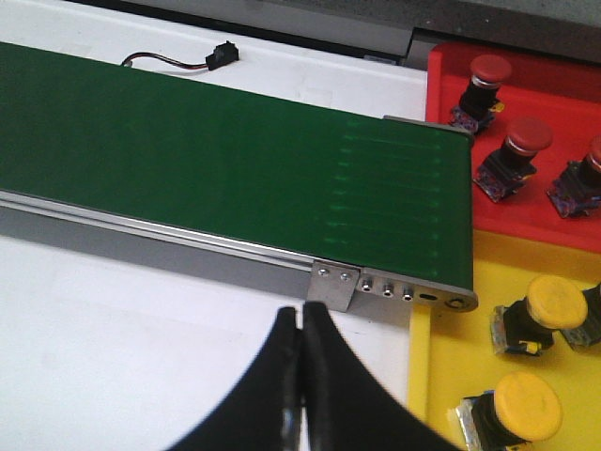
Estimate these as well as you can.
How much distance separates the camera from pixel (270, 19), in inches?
approx. 21.7 in
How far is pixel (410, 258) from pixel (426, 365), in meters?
approx. 0.075 m
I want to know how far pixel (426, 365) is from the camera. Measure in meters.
approx. 0.322 m
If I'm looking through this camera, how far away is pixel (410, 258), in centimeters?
approx. 32.0 cm
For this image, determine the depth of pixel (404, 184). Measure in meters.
approx. 0.357 m
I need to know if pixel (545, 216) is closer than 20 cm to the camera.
no
